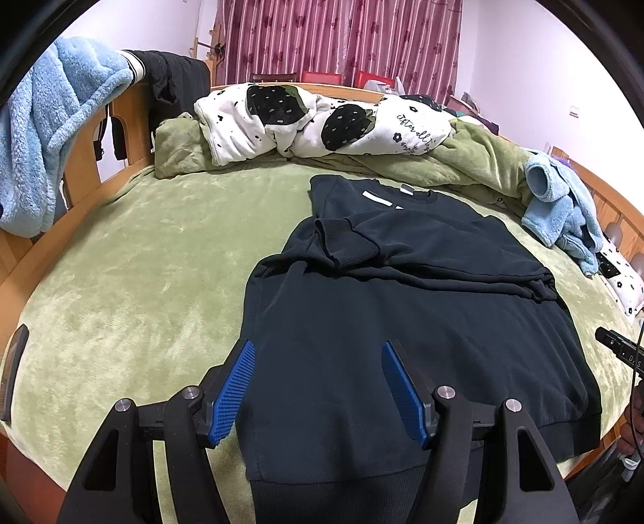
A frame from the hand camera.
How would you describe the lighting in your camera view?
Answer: Bright and fairly even
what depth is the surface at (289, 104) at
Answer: The surface at (289, 104) sits 52 cm from the camera.
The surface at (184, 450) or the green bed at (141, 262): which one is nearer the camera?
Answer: When the surface at (184, 450) and the green bed at (141, 262) are compared by distance to the camera, the closer is the surface at (184, 450).
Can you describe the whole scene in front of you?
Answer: I'm looking at a wooden-framed bed in a room with pale walls and patterned reddish curtains. A dark sweatshirt is spread out on the bed, with my two black grippers with blue pads in front of it. Rumpled bedding is at the far side, and fluffy cloth items hang or lie near the edges.
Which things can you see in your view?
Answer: I can see a bed with green bedding, a dark sweatshirt, a white blanket with black patches, light-blue fluffy cloths, curtains and two black grippers with blue pads.
